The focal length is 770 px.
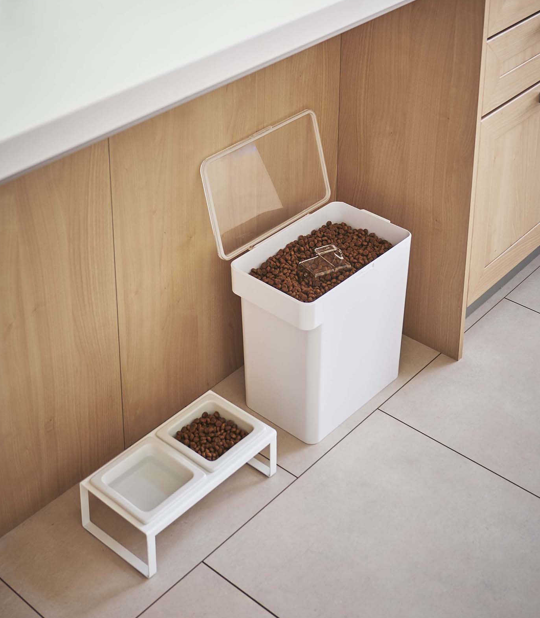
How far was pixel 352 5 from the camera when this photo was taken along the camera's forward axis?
1286 millimetres

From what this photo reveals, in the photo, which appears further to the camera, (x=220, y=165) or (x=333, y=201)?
(x=333, y=201)

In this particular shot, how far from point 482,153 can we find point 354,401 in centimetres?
66

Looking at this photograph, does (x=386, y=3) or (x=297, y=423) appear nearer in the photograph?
(x=386, y=3)

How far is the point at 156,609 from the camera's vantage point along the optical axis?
1468mm

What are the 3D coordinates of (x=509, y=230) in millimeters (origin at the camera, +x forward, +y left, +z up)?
(2116, -653, 213)

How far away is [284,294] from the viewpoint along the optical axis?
1630 mm

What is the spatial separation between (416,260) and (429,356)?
0.27 metres

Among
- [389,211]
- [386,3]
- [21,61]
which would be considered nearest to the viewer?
[21,61]

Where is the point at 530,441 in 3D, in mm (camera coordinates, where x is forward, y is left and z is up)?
(1825, -613, -311)

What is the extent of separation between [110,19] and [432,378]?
48.2 inches

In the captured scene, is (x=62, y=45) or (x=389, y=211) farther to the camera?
(x=389, y=211)

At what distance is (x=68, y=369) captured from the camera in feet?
5.14

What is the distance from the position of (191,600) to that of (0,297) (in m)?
0.67

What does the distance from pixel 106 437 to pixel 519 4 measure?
4.38ft

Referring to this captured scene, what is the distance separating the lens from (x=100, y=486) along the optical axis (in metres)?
1.56

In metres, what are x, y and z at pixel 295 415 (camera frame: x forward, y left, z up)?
(1.82, -0.06, -0.25)

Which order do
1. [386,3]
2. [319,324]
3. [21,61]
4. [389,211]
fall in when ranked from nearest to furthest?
1. [21,61]
2. [386,3]
3. [319,324]
4. [389,211]

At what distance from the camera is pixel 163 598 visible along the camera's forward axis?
1.49 meters

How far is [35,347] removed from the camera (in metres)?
1.47

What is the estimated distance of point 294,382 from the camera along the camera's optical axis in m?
1.76

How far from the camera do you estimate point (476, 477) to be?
174cm

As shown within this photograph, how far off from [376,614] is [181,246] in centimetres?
85
